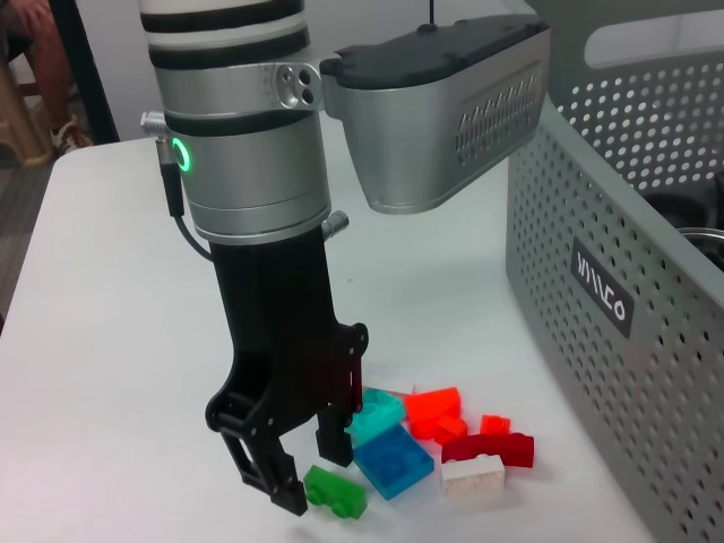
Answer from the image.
What would you say the width of the small pale block near [481, 474] is? Use centimetres. Tell me briefly.
=> 1.6 centimetres or so.
